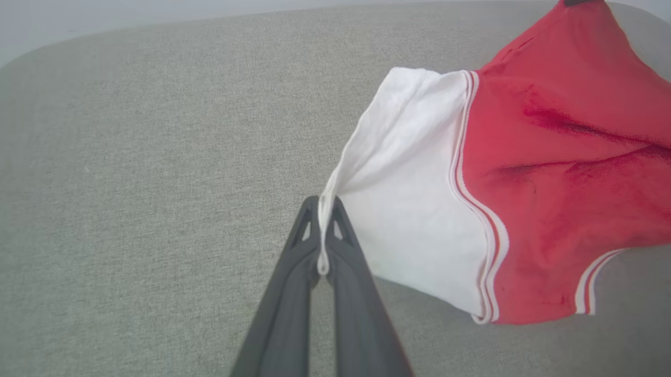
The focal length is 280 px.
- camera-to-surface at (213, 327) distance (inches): 6.8
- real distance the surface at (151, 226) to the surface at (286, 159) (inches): 4.4
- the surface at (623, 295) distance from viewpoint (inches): 7.8
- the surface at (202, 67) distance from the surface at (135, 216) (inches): 7.1
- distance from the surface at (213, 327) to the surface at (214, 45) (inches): 12.1
